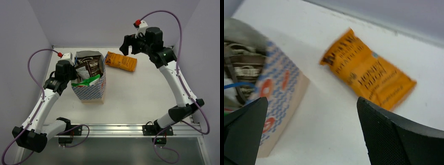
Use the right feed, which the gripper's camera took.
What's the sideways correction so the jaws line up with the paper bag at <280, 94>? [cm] 7.4 centimetres left
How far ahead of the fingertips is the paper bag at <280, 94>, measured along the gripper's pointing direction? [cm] 12.9 centimetres
